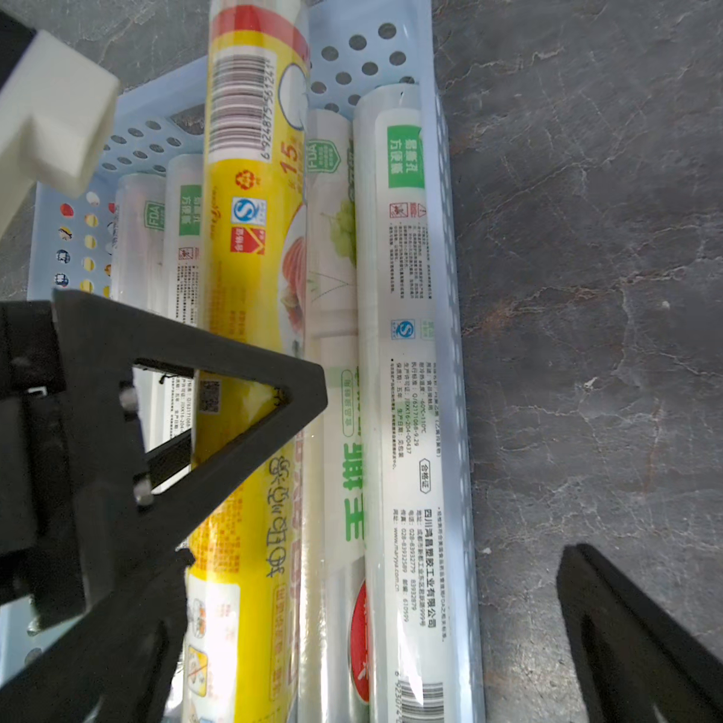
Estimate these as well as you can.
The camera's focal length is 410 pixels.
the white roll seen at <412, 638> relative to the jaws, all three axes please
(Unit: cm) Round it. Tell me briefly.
Go 2 centimetres right, 9 centimetres down and 4 centimetres forward.
